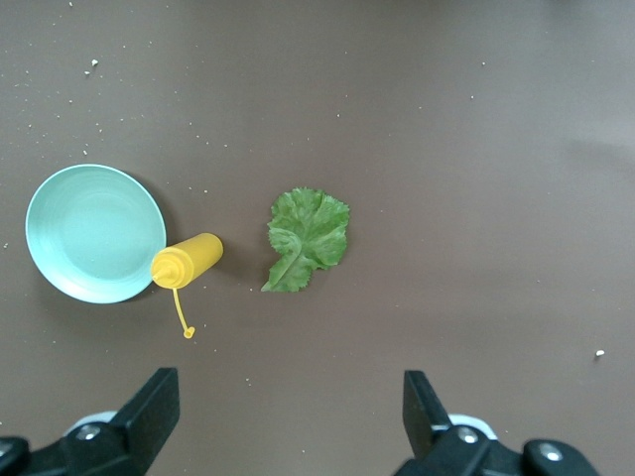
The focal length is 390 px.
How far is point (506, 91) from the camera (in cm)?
52.5
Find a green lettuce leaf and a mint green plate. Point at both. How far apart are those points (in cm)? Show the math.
Green lettuce leaf: pixel (310, 222), depth: about 54.6 cm
Mint green plate: pixel (95, 227), depth: about 55.5 cm
Difference across the image: about 31.2 cm
Depth difference = 55.5 - 54.6 = 0.9 cm
Total distance = sqrt(difference across the image^2 + depth difference^2) = sqrt(31.2^2 + 0.9^2) = 31.2 cm
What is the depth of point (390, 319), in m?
0.579
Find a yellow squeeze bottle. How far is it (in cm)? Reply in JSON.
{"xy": [180, 263], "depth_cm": 41.1}
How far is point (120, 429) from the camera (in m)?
0.112
